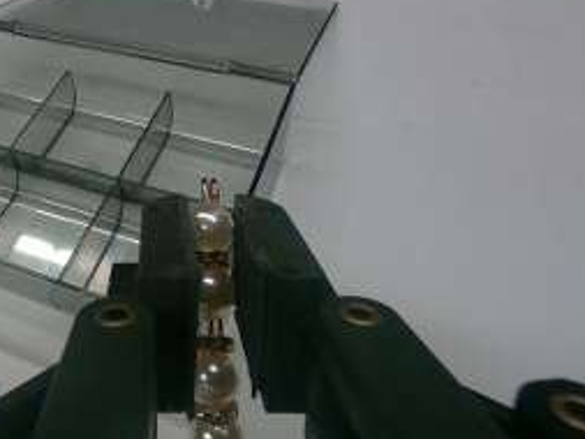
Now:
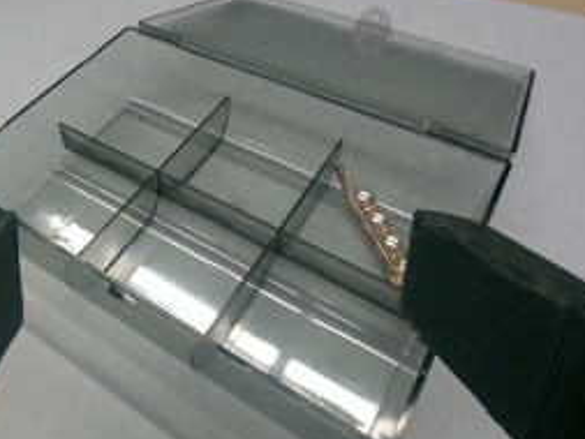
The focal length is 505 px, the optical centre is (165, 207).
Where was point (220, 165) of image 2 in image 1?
[76, 134]
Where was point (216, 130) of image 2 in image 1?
[67, 104]
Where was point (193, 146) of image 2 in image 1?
[44, 122]
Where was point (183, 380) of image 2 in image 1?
[57, 323]
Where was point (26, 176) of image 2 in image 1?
out of view
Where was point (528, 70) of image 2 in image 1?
[332, 3]
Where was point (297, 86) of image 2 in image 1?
[120, 51]
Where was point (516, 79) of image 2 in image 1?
[321, 12]
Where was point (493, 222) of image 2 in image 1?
[308, 139]
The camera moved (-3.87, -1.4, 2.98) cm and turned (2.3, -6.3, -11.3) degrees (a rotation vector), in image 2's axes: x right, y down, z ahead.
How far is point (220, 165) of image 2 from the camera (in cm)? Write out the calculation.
Match in image 1: (76, 134)
Lens distortion: small
With the camera's turn undone = (76, 134) rotated by (-2.3, 6.3, 11.3) degrees = (146, 145)
Disparity in x = 146 - 220 = -74 px
Pixels from centre = 146 - 165 = -19 px
Depth = (focal length · move right - pixels from centre · move ahead) / disparity = (505 · (-3.87) - (-19) · 2.98) / (-74) = (-1954.35 - (-56.62)) / (-74) = -1897.73 / (-74) = 25.6 cm
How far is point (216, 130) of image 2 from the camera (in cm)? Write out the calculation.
Match in image 1: (67, 104)
Lens distortion: small
With the camera's turn undone = (67, 104) rotated by (-2.3, 6.3, 11.3) degrees = (143, 115)
Disparity in x = 143 - 216 = -73 px
Pixels from centre = 143 - 165 = -22 px
Depth = (focal length · move right - pixels from centre · move ahead) / disparity = (505 · (-3.87) - (-22) · 2.98) / (-73) = (-1954.35 - (-65.56)) / (-73) = -1888.79 / (-73) = 25.9 cm
